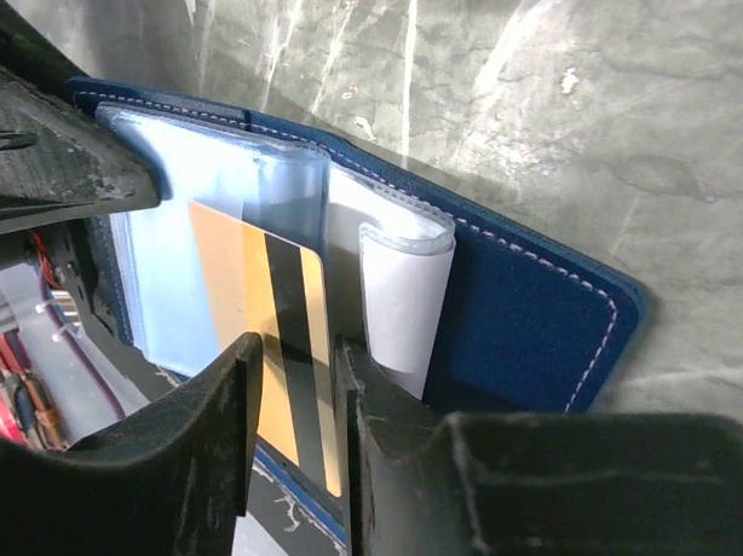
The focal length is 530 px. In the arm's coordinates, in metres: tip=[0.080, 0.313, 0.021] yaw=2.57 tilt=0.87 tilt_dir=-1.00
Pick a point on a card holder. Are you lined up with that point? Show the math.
Card holder: at (542, 311)
Going straight down, the gripper lands at: (299, 347)
Gap right in the picture ≈ 0.059 m
Gap up in the picture ≈ 0.037 m
Picture right, in the arm's axes = (cos(yaw), sin(yaw)) = (cos(2.57), sin(2.57)) = (-0.841, 0.541)
Picture up, in the arm's axes = (-sin(yaw), cos(yaw)) = (-0.541, -0.841)
Move = gap right × picture right + gap up × picture up = 0.059 × (-0.841, 0.541) + 0.037 × (-0.541, -0.841) = (-0.070, 0.001) m
New position = tip + move = (0.080, 0.313) + (-0.070, 0.001) = (0.010, 0.314) m
Length of the move = √((-0.070)² + 0.001²) = 0.070 m
Lined up (within 0.02 m)? 0.070 ≥ 0.02, so no
